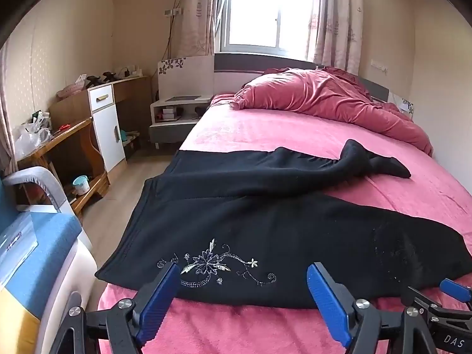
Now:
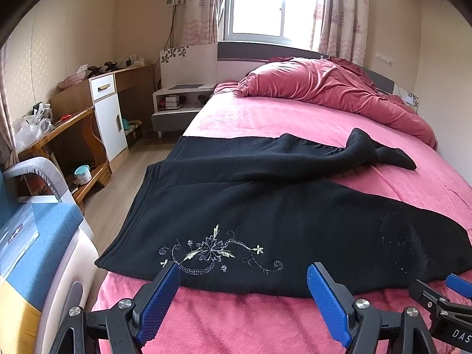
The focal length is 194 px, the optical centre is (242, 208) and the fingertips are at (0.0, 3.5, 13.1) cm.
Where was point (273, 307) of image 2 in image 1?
[267, 318]
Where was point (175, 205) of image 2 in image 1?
[172, 219]
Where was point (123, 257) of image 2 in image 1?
[122, 269]
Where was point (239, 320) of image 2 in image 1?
[234, 331]
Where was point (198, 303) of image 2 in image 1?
[195, 314]
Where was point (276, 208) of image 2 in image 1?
[271, 222]
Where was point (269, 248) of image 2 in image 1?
[263, 261]
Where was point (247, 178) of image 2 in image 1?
[242, 193]
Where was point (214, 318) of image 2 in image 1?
[211, 328]
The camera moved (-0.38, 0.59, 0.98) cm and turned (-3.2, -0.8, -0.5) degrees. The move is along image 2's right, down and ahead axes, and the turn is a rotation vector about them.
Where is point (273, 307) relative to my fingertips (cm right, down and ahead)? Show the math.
Same point in image 1: (267, 318)
Lens distortion: too large to triangulate
Estimated depth ≈ 20.3 cm
Right of the camera ≈ 3.7 cm
Down from the camera ≈ 11.6 cm
Offset = (right, down, depth) − fingertips = (3.7, 11.6, 20.3) − (0.0, 3.5, 13.1) = (3.7, 8.1, 7.2) cm
Would the fingertips close on that exact spot? no
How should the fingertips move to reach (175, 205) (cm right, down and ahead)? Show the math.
Same point in image 1: (172, 219)
Lens distortion: small
With the camera's turn undone = (172, 219) rotated by (3.2, 0.8, 0.5) degrees = (175, 208)
Parallax in y = 208 − 205 = 3 px, too small to triangulate
Estimated depth ≈ 30.7 cm
Right of the camera ≈ -11.0 cm
Down from the camera ≈ -0.6 cm
Offset = (right, down, depth) − fingertips = (-11.0, -0.6, 30.7) − (0.0, 3.5, 13.1) = (-11.0, -4.1, 17.6) cm
Would the fingertips close on that exact spot? no
